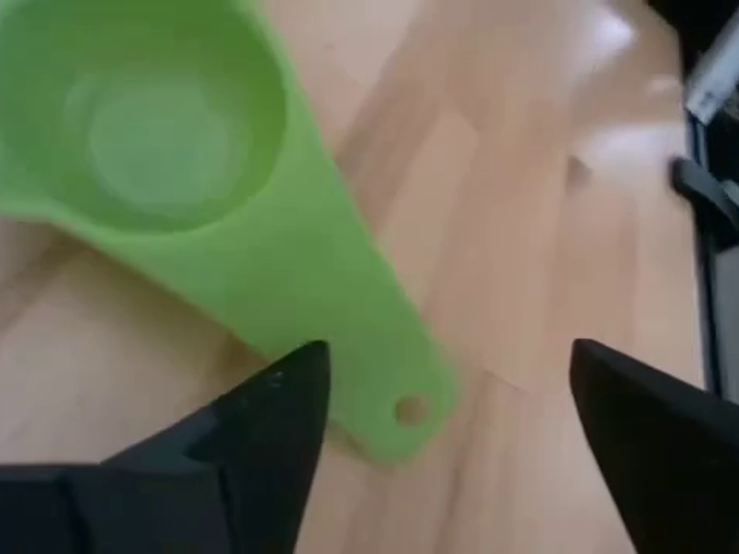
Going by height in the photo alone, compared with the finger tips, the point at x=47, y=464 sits lower.
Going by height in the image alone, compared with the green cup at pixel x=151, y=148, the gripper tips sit lower.
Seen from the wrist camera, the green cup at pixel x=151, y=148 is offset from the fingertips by 6.9 centimetres left.
